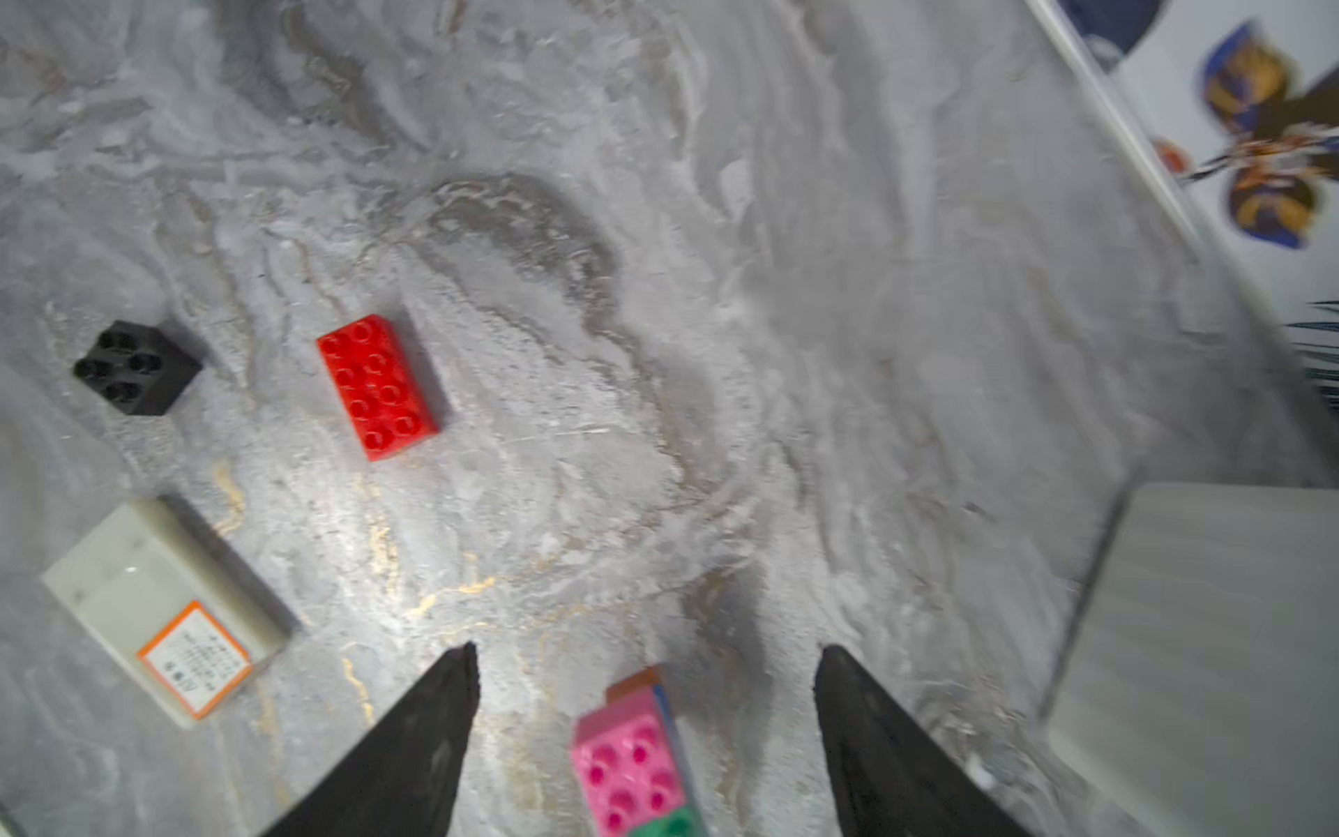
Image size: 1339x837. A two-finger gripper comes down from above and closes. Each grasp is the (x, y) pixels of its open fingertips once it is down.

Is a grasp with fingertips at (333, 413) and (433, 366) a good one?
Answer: Yes

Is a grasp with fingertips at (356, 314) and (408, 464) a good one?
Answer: Yes

